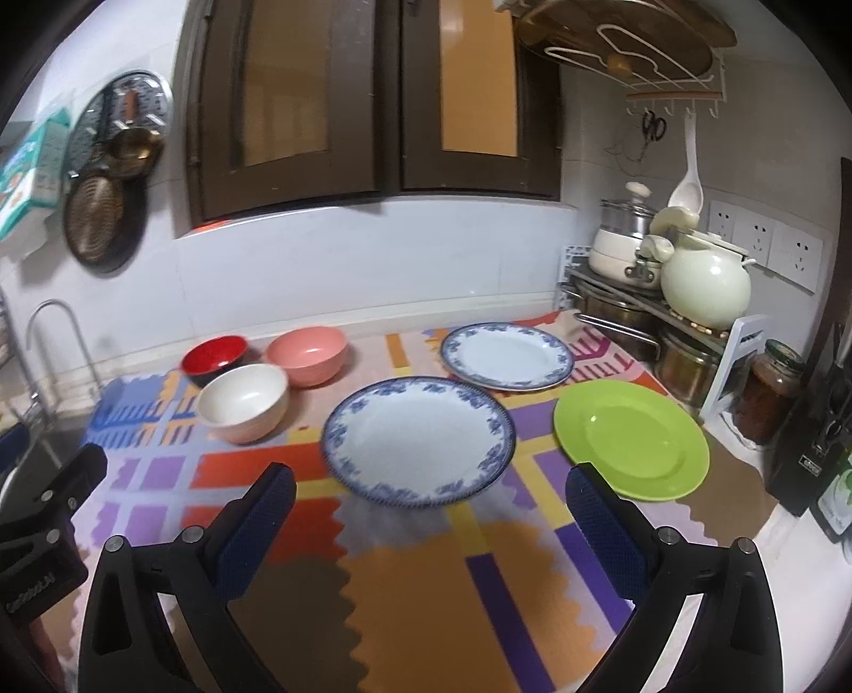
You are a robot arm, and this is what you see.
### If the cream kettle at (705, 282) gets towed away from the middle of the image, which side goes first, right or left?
right

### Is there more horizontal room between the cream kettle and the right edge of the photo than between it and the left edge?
no

